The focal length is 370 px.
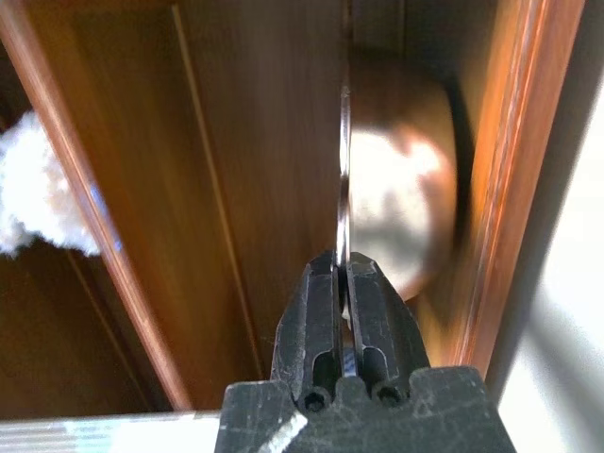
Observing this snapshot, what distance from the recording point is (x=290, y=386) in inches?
2.64

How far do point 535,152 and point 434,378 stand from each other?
0.080 metres

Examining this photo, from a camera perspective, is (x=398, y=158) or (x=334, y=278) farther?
(x=398, y=158)

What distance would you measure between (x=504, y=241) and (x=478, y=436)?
0.275 ft

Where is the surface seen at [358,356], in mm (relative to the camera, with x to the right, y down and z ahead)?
(12, 27, 75)

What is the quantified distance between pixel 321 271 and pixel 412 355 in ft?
0.108

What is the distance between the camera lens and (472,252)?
5.53 inches

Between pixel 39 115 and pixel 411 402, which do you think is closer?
pixel 411 402

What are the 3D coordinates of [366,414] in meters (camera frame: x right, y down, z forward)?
(0.011, 0.031, 0.060)

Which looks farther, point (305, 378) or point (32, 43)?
point (32, 43)

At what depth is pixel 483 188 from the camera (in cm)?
12.8

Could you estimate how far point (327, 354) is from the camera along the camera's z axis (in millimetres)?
74

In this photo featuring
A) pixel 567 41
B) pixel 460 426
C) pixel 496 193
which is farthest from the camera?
pixel 496 193

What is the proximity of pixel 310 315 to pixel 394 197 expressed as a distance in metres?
0.078

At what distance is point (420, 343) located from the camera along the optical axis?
0.078 m

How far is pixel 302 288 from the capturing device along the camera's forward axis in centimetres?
9.2

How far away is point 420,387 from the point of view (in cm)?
6.4

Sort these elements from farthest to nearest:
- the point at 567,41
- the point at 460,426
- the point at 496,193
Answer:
1. the point at 496,193
2. the point at 567,41
3. the point at 460,426

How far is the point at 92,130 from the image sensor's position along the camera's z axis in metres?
0.155

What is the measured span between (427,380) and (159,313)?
168mm

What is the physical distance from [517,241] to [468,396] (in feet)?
0.270

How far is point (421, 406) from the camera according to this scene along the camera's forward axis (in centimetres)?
6.1

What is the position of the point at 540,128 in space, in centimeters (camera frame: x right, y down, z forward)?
(6.9, -2.7, 10.6)
